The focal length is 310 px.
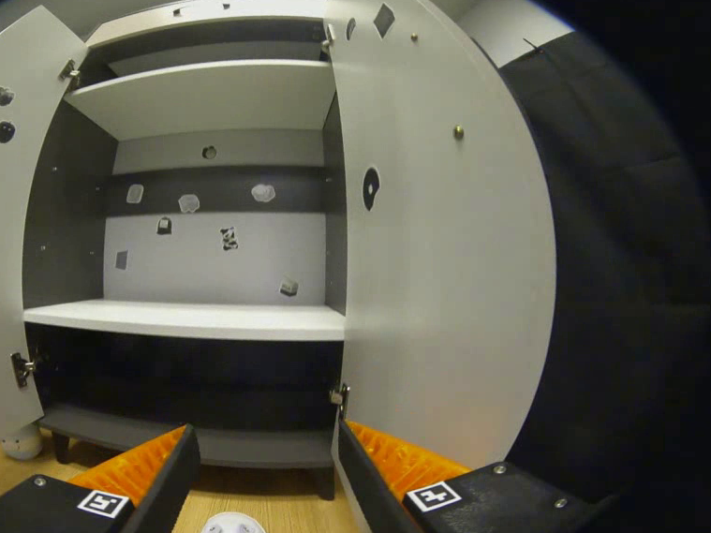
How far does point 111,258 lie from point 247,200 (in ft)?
1.13

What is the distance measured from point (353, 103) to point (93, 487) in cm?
40.2

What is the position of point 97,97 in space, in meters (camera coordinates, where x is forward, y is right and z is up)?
(0.305, -0.415, 0.373)

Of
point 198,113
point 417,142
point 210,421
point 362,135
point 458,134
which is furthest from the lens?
point 198,113

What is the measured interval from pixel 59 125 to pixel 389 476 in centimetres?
65.9

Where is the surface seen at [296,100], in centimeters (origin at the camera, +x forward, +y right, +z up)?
(48.4, -8.4, 35.9)

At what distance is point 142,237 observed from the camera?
0.52m

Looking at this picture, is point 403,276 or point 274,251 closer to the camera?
point 403,276

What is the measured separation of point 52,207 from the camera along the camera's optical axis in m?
0.30

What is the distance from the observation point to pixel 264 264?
23.55 inches

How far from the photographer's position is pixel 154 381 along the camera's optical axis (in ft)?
1.50

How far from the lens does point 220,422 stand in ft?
1.23

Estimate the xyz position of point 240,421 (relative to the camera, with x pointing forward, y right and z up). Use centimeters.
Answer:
(39.1, -16.6, -28.3)

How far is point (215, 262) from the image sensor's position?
0.57 metres

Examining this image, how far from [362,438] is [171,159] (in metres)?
0.69

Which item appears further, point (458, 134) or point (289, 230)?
point (289, 230)

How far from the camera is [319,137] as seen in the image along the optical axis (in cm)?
63.8

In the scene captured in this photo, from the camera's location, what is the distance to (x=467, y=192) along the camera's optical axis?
0.468 feet

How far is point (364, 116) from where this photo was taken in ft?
0.89

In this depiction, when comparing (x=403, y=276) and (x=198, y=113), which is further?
(x=198, y=113)

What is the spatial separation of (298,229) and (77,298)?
49.4 cm

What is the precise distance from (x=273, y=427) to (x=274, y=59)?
664mm

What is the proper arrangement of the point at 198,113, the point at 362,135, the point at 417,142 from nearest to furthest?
1. the point at 417,142
2. the point at 362,135
3. the point at 198,113
